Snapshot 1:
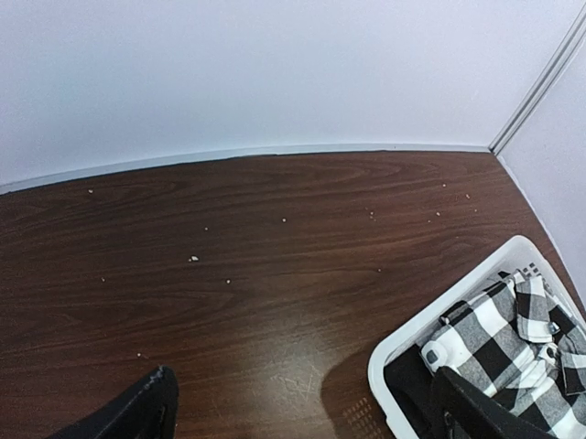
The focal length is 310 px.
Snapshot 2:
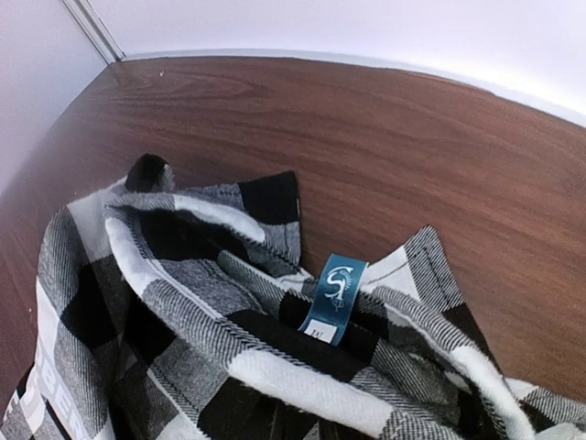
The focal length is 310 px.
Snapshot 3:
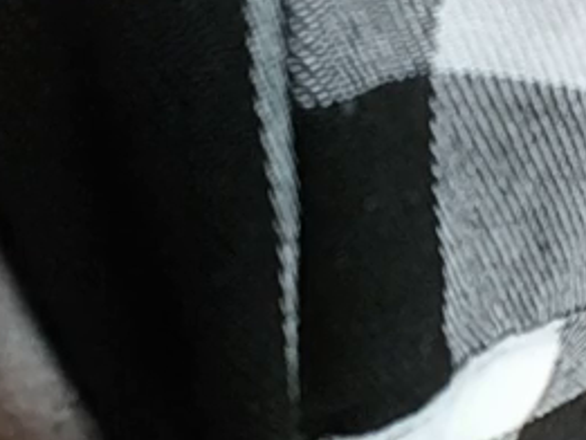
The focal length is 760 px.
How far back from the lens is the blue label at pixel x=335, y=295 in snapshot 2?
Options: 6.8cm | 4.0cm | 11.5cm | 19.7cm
11.5cm
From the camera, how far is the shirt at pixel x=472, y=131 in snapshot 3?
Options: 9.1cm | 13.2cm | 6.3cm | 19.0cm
6.3cm
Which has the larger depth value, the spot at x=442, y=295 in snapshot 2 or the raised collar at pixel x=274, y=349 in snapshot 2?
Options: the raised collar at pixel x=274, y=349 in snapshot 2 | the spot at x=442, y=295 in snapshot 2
the spot at x=442, y=295 in snapshot 2
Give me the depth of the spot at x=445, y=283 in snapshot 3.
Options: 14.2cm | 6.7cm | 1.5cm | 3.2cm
6.7cm
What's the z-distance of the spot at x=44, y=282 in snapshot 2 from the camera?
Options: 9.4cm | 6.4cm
9.4cm
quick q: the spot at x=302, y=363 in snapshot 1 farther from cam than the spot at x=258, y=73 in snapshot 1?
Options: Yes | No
No
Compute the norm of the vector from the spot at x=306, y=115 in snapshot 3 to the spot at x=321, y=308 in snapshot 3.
1.6cm
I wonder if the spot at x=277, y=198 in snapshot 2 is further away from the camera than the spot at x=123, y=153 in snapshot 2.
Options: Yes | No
No
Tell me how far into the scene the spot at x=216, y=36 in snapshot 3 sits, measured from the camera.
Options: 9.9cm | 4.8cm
4.8cm
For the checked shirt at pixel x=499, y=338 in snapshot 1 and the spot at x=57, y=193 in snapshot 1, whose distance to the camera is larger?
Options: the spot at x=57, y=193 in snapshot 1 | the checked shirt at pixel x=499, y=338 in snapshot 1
the spot at x=57, y=193 in snapshot 1
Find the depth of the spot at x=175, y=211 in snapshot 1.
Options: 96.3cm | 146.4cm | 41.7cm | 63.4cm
41.7cm
